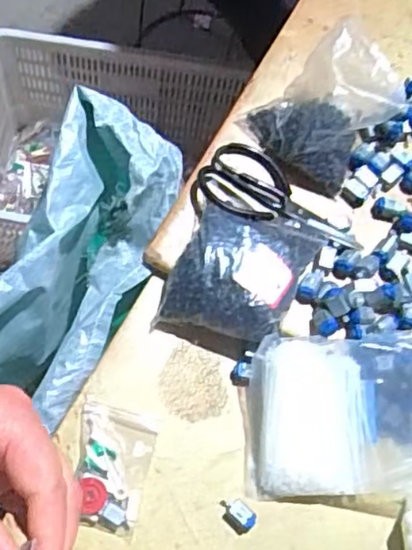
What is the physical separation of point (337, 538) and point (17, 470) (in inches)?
17.17

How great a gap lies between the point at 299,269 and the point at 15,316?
0.314 m

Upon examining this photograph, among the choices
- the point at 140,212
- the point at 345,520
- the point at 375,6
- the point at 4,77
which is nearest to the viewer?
the point at 345,520

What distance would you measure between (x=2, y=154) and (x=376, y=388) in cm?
114.5

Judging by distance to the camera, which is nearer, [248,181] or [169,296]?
[169,296]

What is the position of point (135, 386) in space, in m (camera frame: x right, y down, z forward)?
(-0.074, 0.116, 0.628)

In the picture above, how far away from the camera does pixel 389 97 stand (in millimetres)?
675

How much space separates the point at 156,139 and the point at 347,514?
44.4cm

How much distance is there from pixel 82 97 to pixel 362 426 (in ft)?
1.542

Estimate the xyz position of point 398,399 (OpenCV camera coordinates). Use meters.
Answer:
(0.188, 0.124, 0.631)

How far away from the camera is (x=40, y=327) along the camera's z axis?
28.39 inches

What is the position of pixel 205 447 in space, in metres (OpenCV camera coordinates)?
(-0.002, 0.174, 0.620)

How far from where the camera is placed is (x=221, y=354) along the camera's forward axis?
65.6 cm

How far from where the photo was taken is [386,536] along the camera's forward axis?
0.611 m

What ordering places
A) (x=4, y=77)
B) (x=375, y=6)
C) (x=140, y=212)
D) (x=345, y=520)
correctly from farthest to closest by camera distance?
1. (x=4, y=77)
2. (x=375, y=6)
3. (x=140, y=212)
4. (x=345, y=520)

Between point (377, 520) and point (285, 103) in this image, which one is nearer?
point (377, 520)

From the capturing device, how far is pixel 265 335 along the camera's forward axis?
2.026ft

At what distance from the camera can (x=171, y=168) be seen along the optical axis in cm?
71.4

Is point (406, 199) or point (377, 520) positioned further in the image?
point (406, 199)

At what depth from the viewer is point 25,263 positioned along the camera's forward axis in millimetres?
649

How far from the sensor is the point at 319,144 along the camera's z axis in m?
0.683

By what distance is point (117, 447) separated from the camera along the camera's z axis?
1.988 feet

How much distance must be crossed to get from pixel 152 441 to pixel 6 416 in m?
0.359
